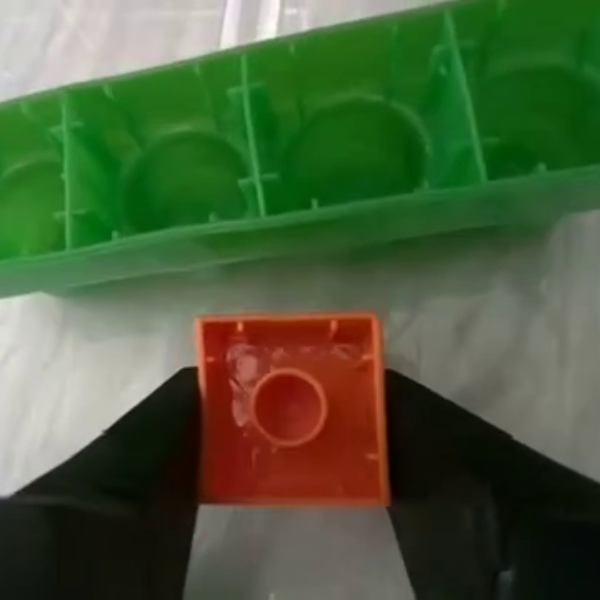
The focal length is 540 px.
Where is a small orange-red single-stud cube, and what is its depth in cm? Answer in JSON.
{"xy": [289, 367], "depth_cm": 9.4}
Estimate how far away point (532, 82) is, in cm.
9.2
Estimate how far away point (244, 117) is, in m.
0.094
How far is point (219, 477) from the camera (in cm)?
9.2
